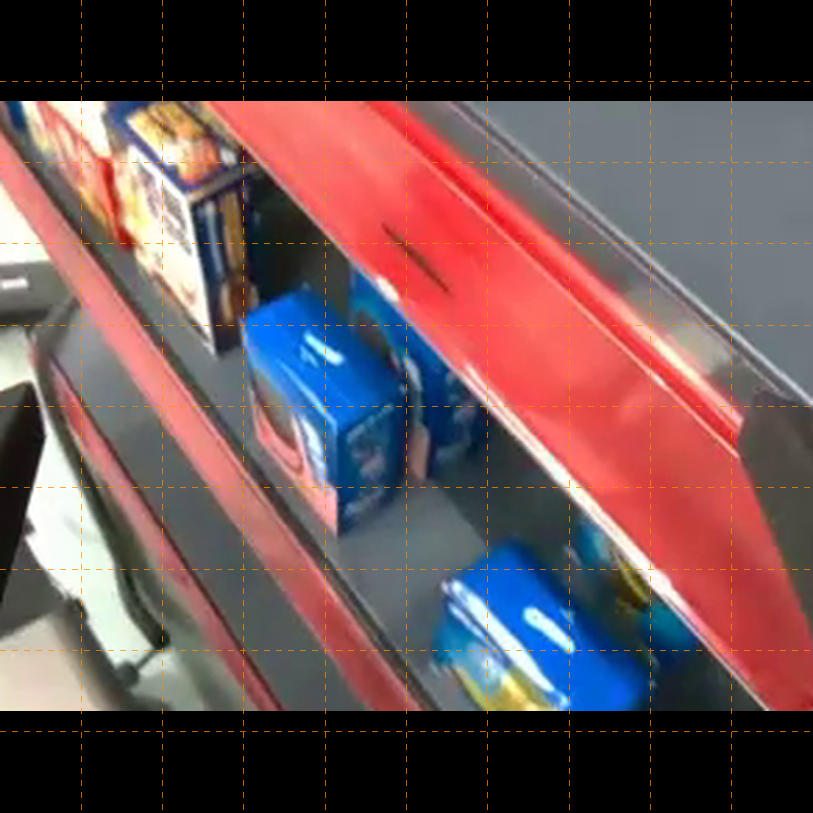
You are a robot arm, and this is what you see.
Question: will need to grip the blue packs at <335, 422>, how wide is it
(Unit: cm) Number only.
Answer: 14.5

